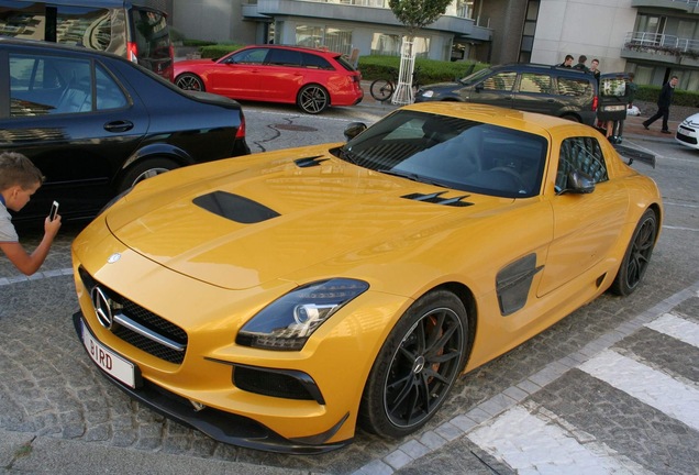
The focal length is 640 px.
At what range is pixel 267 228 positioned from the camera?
316cm

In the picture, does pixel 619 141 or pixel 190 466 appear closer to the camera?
pixel 190 466

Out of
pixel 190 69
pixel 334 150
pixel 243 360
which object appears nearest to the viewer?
pixel 243 360

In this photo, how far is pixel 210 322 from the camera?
2.54m

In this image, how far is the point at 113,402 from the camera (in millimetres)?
3107

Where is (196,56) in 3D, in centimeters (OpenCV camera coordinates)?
(-701, -826, 2908)

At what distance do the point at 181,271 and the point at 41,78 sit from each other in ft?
9.58

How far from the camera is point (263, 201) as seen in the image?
3.52 metres

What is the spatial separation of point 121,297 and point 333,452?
46.8 inches

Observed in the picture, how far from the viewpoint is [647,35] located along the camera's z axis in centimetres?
3566

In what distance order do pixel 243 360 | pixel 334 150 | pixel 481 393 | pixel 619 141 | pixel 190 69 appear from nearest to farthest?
pixel 243 360 → pixel 481 393 → pixel 334 150 → pixel 619 141 → pixel 190 69

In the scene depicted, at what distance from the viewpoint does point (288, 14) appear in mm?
34781

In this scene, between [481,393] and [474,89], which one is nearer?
[481,393]

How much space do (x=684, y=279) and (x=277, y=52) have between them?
1127 cm

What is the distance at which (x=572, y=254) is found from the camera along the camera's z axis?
13.3 ft

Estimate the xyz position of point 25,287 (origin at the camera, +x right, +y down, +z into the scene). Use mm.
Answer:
(-2176, 336, 4277)

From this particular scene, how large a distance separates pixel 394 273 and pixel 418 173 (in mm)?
1448

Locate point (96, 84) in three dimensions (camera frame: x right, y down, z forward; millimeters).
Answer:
(-2019, -1222, 5070)

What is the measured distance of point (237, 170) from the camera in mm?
4320

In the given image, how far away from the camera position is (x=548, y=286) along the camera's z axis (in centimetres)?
388

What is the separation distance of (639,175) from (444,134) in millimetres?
1993

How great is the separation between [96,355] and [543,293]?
2.51m

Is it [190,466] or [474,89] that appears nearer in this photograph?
[190,466]
